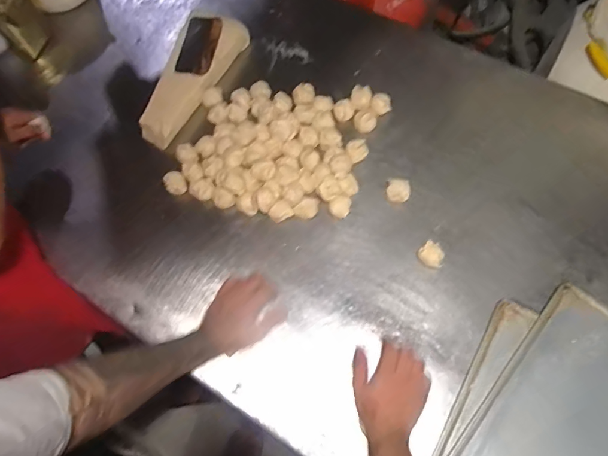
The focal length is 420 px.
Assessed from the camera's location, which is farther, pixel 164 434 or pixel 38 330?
pixel 164 434

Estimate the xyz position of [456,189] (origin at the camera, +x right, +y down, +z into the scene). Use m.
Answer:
(0.287, -0.073, 0.785)

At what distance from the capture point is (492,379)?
0.65 meters

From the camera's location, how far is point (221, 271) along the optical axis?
0.75m

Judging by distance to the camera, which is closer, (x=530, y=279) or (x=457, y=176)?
(x=530, y=279)

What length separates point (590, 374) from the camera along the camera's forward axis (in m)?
0.63

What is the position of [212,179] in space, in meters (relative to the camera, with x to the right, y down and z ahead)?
(-0.177, -0.095, 0.808)

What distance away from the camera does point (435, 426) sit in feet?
2.07

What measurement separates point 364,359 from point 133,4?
99.3 centimetres

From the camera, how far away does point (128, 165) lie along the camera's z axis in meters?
0.93

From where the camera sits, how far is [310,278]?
0.74m

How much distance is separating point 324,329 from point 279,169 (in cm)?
29.4

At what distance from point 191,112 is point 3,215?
0.44 meters

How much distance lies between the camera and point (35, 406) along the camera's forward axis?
1.282 feet

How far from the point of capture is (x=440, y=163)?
81.0cm

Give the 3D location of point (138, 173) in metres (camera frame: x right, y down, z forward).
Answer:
(-0.370, -0.122, 0.931)

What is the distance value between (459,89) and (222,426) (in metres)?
1.24

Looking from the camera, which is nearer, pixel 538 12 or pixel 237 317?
pixel 237 317

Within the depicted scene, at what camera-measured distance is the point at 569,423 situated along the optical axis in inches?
24.44

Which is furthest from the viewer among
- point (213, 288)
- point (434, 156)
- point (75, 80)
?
point (75, 80)

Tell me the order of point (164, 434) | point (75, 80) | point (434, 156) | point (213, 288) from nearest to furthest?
point (213, 288) < point (434, 156) < point (75, 80) < point (164, 434)

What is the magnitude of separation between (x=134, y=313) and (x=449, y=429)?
54.8 cm

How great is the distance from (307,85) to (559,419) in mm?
727
